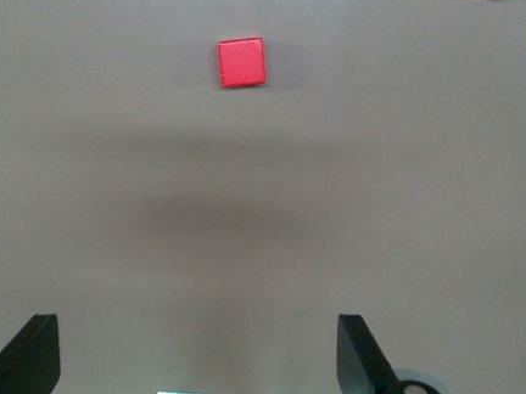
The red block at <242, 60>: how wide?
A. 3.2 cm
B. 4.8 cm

B. 4.8 cm

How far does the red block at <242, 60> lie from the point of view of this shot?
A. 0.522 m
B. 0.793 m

A. 0.522 m

